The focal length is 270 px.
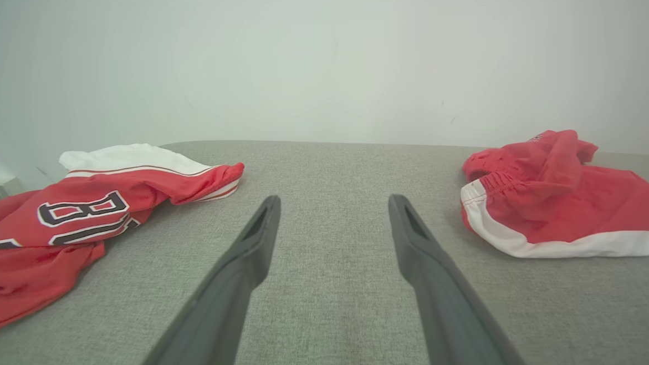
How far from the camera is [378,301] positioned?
19.5 cm

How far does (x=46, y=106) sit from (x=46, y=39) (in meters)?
0.16

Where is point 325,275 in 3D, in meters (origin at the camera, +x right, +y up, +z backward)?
(0.000, -0.076, -0.214)

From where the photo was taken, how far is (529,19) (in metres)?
0.50

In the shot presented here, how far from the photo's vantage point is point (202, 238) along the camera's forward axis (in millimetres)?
251

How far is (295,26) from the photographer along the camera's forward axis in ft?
1.74

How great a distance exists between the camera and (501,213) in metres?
0.22

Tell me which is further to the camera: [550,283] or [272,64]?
[272,64]

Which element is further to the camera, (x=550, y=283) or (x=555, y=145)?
(x=555, y=145)

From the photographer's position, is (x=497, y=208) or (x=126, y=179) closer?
(x=497, y=208)

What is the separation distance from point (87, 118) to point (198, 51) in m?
0.33

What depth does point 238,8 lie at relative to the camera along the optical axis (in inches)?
20.45

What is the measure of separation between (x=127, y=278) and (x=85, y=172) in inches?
5.00

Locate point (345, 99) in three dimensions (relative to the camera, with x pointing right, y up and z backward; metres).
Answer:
(0.045, 0.179, -0.586)

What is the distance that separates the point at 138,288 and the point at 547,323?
310 mm

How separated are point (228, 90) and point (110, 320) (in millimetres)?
503

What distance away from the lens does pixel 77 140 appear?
0.66 meters

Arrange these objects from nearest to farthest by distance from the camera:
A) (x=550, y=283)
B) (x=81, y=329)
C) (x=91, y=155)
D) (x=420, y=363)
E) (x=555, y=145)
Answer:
(x=420, y=363) < (x=81, y=329) < (x=550, y=283) < (x=555, y=145) < (x=91, y=155)

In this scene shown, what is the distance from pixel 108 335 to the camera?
6.98 inches

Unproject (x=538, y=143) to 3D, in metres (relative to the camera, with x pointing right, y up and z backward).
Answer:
(0.208, 0.038, -0.254)

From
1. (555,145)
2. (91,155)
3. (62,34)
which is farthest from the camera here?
(62,34)

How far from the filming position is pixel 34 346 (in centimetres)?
17.0

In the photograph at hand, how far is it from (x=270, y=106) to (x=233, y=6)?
7.56 inches
